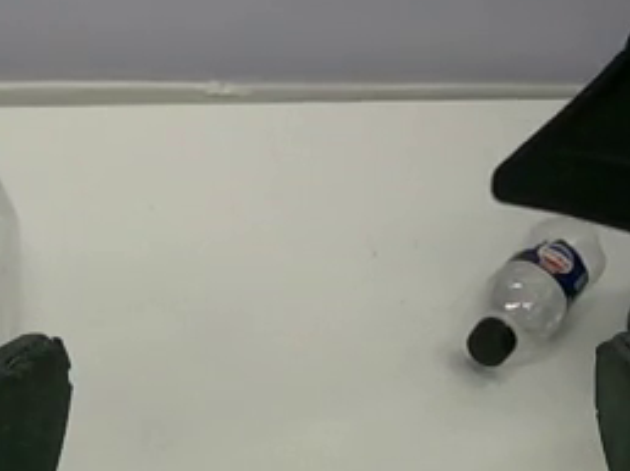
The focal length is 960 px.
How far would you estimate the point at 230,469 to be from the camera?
1.745ft

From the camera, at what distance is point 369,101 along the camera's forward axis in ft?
2.901

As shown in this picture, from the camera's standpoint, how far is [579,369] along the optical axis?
667 millimetres

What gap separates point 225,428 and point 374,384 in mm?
106

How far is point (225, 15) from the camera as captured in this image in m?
0.799

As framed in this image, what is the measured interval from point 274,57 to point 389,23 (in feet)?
0.366

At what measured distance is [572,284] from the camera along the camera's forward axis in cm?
65.4

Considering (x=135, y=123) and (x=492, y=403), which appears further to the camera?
(x=135, y=123)

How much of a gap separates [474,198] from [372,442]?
0.290 meters

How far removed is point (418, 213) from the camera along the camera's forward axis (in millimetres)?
760

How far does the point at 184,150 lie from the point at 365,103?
0.198m

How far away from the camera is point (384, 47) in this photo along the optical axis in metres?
0.886

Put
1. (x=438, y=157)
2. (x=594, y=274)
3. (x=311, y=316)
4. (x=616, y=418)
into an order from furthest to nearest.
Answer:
1. (x=438, y=157)
2. (x=594, y=274)
3. (x=311, y=316)
4. (x=616, y=418)

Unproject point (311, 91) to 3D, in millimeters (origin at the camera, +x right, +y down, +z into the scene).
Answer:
(-2, -129, 862)

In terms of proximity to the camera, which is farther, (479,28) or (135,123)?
(479,28)

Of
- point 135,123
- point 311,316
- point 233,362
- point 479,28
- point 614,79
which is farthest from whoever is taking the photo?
point 479,28

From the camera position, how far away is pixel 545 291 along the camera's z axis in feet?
2.104

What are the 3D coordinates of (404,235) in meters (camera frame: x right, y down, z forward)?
(0.069, 0.000, 0.735)

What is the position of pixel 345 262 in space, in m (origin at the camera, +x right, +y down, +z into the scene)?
(0.023, 0.019, 0.692)

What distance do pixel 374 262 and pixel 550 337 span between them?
0.457 ft

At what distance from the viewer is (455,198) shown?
2.587 ft

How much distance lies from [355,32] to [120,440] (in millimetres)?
467

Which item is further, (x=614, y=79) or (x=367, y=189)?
(x=367, y=189)
